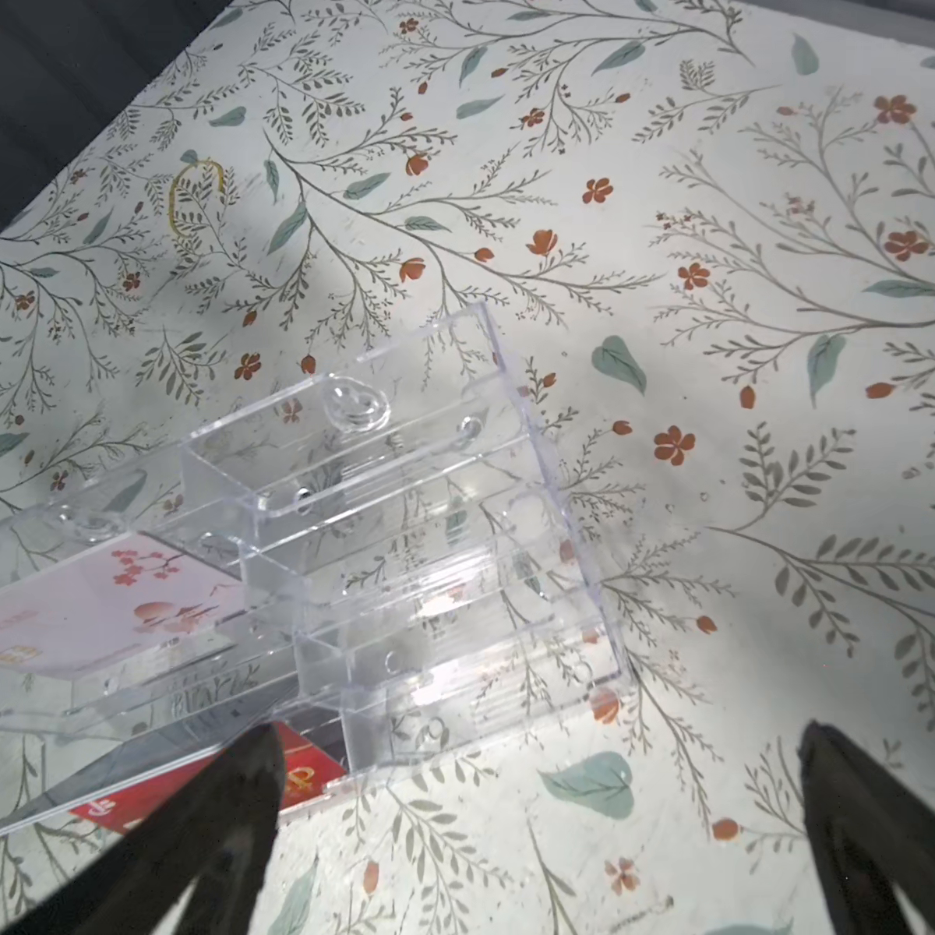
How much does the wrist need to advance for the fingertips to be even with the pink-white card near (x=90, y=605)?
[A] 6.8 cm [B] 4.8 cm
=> [A] 6.8 cm
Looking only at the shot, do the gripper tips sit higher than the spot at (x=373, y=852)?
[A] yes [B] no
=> [A] yes
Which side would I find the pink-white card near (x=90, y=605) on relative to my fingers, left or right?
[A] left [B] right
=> [A] left
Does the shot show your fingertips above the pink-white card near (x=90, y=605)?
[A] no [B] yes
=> [A] no
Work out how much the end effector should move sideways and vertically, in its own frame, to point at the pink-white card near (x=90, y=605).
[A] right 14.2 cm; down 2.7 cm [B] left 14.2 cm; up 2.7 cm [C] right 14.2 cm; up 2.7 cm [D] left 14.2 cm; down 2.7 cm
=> [D] left 14.2 cm; down 2.7 cm
